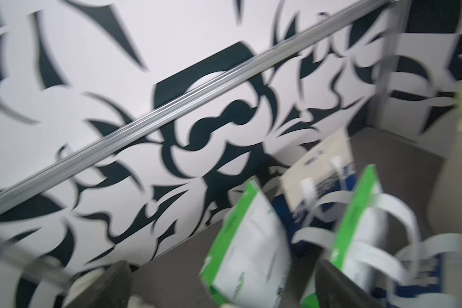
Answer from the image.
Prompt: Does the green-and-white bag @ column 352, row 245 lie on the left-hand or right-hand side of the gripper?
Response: Confirmed: right.

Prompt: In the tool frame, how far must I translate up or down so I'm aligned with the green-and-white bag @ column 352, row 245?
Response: Move the gripper 136 mm down.

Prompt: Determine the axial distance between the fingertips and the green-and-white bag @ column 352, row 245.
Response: Estimated 135 mm.

